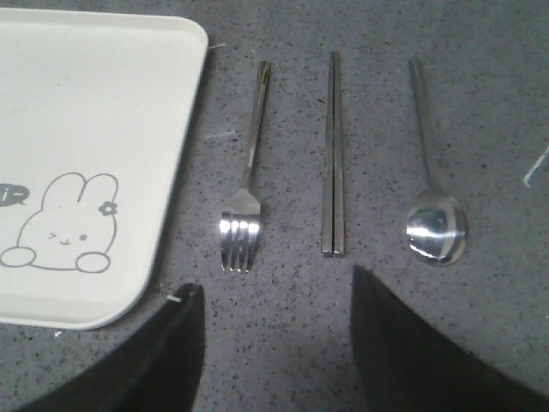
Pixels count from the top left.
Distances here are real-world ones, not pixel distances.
Q: Determine the distance from the spot at pixel (277, 84) to the spot at pixel (339, 69). Answer in a sentence.
A: In the real scene, the spot at pixel (277, 84) and the spot at pixel (339, 69) are separated by 5.4cm, point to point.
Q: Next: the spot at pixel (277, 84) or the spot at pixel (391, 252), which is closer to the camera? Answer in a sentence.
A: Weighing the spot at pixel (277, 84) against the spot at pixel (391, 252) for camera distance, the nearer is the spot at pixel (391, 252).
Q: Of the two, the spot at pixel (339, 69) and the spot at pixel (66, 206), which is closest to the camera? Answer in a sentence.
A: Between the spot at pixel (339, 69) and the spot at pixel (66, 206), the one that comes first in depth is the spot at pixel (66, 206).
Q: Find the distance between the spot at pixel (95, 311) and the camera. Answer in a sentence.
A: Measured from the camera, the spot at pixel (95, 311) is 23.9cm away.
Q: What distance is the spot at pixel (463, 370) from the camera at? Answer in a sentence.
A: The camera sees the spot at pixel (463, 370) at a depth of 7.0cm.
